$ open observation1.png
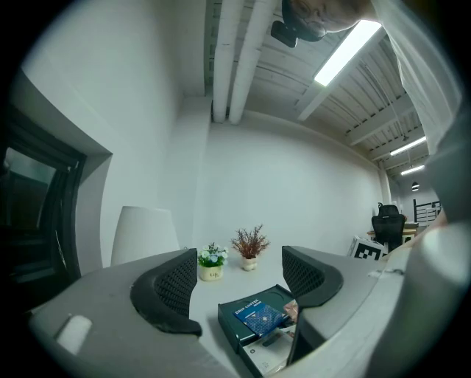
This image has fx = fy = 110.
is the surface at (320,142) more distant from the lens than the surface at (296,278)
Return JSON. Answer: {"value": true}
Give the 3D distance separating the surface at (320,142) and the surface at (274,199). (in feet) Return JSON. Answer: {"value_ft": 4.7}
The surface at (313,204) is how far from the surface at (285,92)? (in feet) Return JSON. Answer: {"value_ft": 5.7}
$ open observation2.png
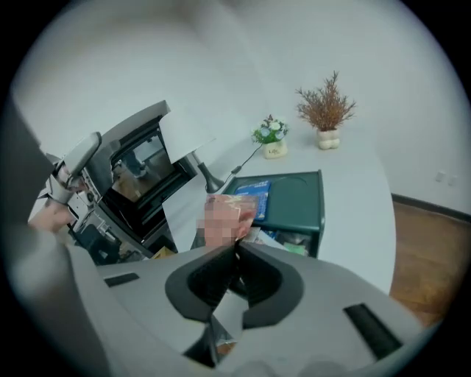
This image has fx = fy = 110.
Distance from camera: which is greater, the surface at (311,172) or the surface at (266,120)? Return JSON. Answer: {"value": "surface at (266,120)"}
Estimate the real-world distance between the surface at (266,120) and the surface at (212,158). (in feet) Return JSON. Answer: {"value_ft": 1.9}
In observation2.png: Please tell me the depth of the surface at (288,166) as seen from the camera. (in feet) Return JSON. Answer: {"value_ft": 1.3}
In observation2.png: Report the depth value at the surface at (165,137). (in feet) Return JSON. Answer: {"value_ft": 1.1}
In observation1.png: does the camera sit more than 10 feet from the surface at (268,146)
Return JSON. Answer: {"value": false}
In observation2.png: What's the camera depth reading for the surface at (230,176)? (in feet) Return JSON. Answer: {"value_ft": 1.8}
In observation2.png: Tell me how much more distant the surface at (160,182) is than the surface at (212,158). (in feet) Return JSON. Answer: {"value_ft": 1.9}
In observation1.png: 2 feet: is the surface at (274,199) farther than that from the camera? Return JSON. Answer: {"value": true}
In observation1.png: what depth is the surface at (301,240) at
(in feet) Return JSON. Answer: {"value_ft": 4.3}
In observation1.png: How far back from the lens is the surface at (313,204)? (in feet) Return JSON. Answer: {"value_ft": 4.6}
